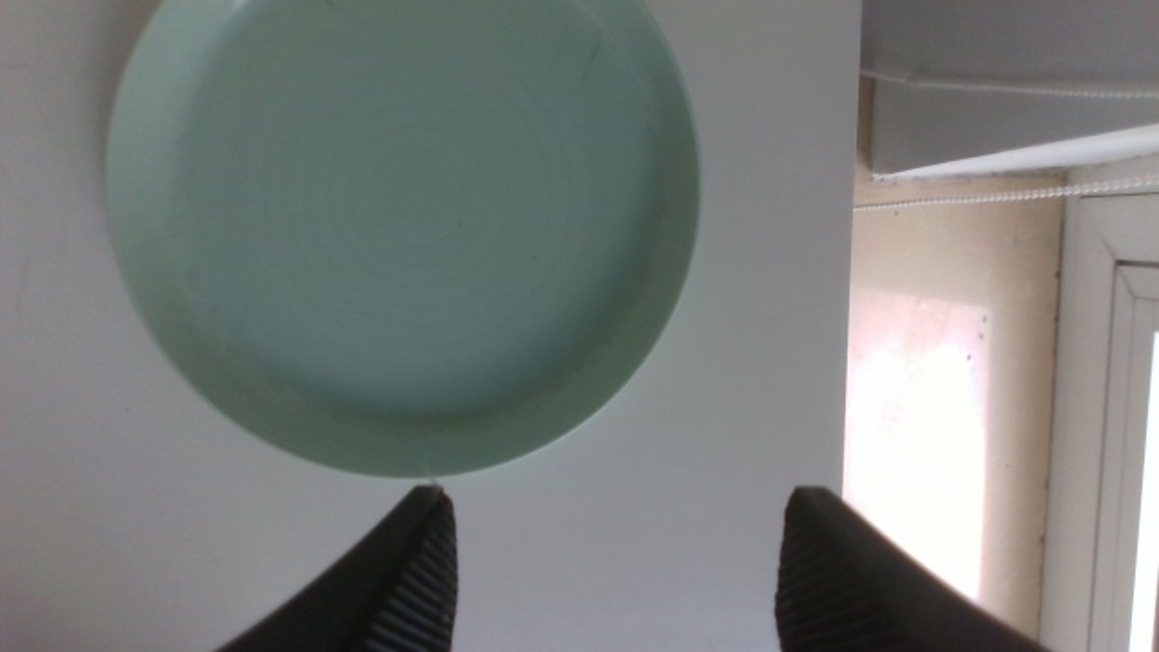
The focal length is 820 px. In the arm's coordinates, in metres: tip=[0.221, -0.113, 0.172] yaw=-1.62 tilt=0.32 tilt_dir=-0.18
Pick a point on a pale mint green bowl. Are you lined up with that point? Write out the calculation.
Pale mint green bowl: pixel (404, 163)
Going straight down, the gripper lands at: (578, 416)
Gap right in the image ≈ -0.057 m
Gap up in the image ≈ 0.082 m
Image right, in the arm's axes = (cos(yaw), sin(yaw)) = (cos(-1.62), sin(-1.62)) = (-0.049, -0.999)
Image up, in the arm's axes = (-sin(yaw), cos(yaw)) = (0.999, -0.049)
Move = gap right × image right + gap up × image up = -0.057 × (-0.049, -0.999) + 0.082 × (0.999, -0.049) = (0.085, 0.053) m
Goal = tip + move = (0.221, -0.113) + (0.085, 0.053) = (0.306, -0.060) m
Distance to move = √(0.085² + 0.053²) = 0.100 m
Lined up (within 0.02 m)? 0.100 ≥ 0.02, so no
